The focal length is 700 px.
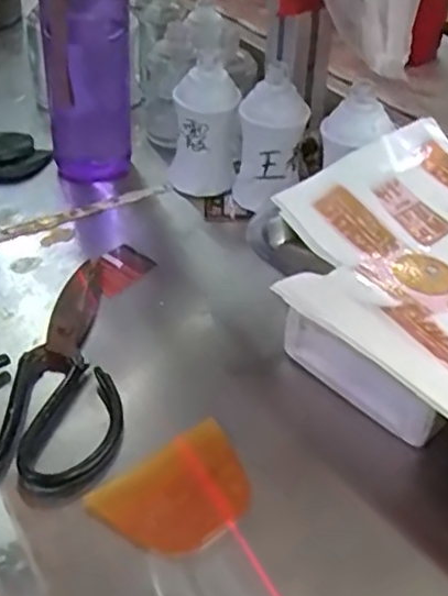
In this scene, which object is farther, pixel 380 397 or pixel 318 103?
pixel 318 103

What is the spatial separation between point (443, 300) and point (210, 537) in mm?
197

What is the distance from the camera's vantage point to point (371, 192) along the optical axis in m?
0.486

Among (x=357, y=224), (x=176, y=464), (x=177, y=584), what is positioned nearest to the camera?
(x=177, y=584)

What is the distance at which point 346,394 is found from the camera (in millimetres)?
437

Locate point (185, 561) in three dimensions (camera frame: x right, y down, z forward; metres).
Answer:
(-0.019, 0.128, 0.346)

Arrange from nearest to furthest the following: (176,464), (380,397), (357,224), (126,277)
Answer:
(176,464), (380,397), (357,224), (126,277)

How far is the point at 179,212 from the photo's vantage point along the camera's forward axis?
0.585 metres

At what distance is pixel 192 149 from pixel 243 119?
51mm

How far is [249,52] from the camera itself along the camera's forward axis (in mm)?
592

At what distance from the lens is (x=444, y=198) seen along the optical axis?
0.501 metres

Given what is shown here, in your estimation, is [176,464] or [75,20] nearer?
[176,464]

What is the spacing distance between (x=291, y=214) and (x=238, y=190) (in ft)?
0.419

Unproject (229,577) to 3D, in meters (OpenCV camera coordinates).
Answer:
(0.002, 0.133, 0.339)

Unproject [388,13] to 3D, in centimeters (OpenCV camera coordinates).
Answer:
(10.3, -17.9, 43.9)

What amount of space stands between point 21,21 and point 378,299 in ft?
1.851

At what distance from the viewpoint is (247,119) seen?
0.533 metres

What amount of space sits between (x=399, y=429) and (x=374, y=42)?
238mm

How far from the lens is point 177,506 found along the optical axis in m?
0.367

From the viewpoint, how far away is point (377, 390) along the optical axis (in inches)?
16.63

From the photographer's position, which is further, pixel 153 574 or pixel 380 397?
pixel 380 397

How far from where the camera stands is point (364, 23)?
0.433m

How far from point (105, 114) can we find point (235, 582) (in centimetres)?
37.7
